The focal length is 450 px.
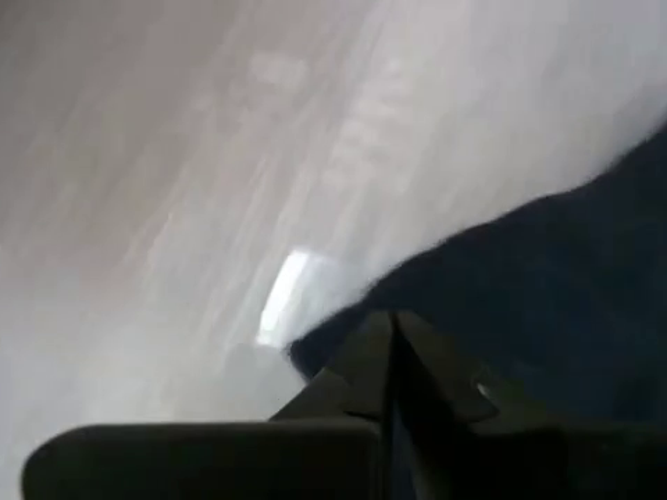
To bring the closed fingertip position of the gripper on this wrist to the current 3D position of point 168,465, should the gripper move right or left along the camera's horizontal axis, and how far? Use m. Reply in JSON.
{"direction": "left", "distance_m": 0.028}

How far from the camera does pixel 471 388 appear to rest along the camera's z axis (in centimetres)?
6.6

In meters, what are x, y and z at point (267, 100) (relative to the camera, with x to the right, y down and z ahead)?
(-0.030, -0.068, 0.206)

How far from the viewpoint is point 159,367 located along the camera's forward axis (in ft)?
0.604

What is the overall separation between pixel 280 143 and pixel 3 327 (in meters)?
0.139

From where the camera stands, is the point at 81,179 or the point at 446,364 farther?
the point at 81,179

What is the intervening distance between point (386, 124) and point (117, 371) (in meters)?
0.155

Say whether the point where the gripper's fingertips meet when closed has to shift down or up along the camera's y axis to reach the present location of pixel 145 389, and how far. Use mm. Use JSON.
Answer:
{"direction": "down", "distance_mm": 36}

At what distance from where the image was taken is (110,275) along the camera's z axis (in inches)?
7.56

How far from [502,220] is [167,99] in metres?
0.159

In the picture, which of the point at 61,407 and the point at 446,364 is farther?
the point at 61,407

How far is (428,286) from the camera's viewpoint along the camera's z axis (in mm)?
186

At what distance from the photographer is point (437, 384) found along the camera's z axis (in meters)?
0.069

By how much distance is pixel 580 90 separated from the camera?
0.203m

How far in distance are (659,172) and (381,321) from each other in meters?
0.169

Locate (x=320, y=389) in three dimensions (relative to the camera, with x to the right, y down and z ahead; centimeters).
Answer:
(-0.2, 2.1, 6.8)

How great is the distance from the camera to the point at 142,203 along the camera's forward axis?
0.198 m

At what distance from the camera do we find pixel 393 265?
190mm

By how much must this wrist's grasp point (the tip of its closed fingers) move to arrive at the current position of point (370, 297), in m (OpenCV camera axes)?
(0.001, 0.000, 0.078)

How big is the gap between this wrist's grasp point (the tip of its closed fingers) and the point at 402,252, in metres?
0.085

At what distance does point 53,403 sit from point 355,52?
0.651ft

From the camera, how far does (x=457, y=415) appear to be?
0.196ft

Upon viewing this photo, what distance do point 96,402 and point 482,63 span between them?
223 mm

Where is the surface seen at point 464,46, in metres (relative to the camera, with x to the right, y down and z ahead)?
(0.062, -0.095, 0.209)
